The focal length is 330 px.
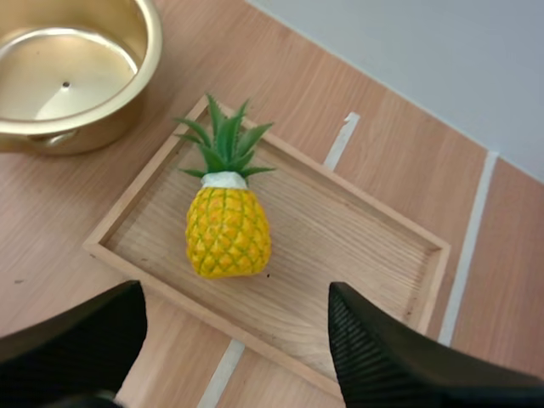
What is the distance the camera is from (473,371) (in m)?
0.06

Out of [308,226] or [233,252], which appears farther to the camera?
[308,226]

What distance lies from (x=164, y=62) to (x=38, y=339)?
30.5 centimetres

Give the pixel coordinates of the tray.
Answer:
(357, 280)

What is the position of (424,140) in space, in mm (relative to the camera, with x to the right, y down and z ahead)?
(164, -73, 362)

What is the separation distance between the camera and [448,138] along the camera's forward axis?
371 millimetres

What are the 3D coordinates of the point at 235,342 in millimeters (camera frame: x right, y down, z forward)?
(-31, 104, 254)

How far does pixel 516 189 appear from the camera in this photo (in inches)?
14.60

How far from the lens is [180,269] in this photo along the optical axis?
0.832 feet

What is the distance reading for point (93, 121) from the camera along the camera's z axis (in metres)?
0.21

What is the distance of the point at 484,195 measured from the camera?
0.36 metres

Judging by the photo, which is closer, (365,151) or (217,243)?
(217,243)

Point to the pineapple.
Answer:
(227, 228)

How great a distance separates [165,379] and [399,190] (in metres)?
0.27

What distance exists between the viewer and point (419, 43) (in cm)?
31.7

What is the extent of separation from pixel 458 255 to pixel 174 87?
0.32 m

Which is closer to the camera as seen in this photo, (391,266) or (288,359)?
(288,359)

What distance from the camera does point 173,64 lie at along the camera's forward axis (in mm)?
319

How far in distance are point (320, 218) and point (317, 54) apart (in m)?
0.19
